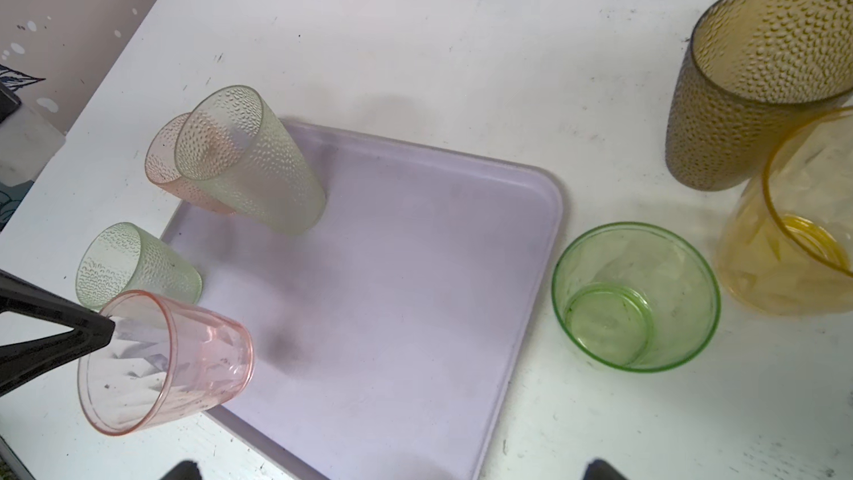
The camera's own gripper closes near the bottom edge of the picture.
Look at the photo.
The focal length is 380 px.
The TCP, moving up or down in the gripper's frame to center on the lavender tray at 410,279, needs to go 7 cm down.
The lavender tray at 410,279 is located 22 cm from the end effector's fingertips.
